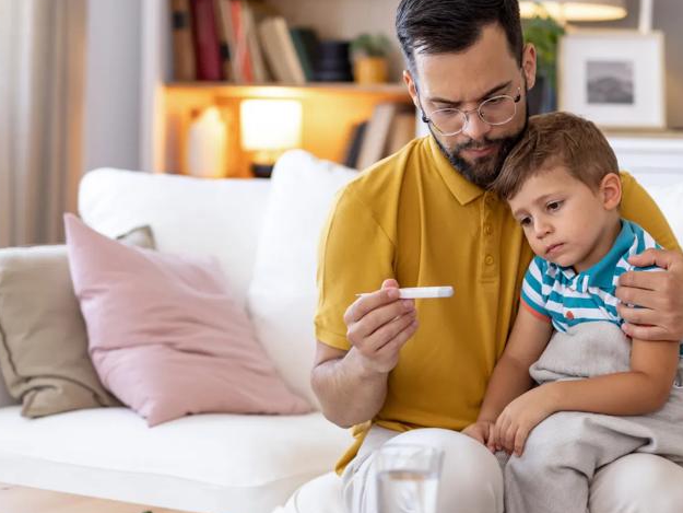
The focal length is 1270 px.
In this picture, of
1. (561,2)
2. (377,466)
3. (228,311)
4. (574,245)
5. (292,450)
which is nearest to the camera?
(377,466)

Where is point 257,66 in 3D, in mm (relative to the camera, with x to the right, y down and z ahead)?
(-267, -602, 4027)

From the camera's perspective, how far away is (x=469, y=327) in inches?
67.6

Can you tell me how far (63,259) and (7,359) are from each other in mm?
241

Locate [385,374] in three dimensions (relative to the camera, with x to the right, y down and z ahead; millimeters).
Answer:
(55, 150, 1612)

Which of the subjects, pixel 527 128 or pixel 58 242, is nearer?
pixel 527 128

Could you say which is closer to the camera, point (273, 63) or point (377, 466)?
point (377, 466)

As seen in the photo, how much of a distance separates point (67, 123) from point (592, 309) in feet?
7.55

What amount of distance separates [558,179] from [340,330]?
1.13ft

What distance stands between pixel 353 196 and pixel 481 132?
0.65 ft

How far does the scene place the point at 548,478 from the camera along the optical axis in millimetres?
1520

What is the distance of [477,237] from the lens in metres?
1.73

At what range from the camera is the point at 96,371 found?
7.79ft

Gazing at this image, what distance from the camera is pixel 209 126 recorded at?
4.05 metres

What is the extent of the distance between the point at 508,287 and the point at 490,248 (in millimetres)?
59

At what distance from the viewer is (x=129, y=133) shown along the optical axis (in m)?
4.10

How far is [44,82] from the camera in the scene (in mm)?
3529

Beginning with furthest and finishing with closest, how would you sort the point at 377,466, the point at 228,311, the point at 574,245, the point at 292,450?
1. the point at 228,311
2. the point at 292,450
3. the point at 574,245
4. the point at 377,466

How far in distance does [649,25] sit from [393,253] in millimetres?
2298

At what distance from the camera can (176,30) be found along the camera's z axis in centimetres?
406

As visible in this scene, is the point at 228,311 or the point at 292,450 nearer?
the point at 292,450

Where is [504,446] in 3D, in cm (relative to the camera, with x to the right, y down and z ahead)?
(20, 24, 160)

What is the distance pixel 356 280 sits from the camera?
170 cm
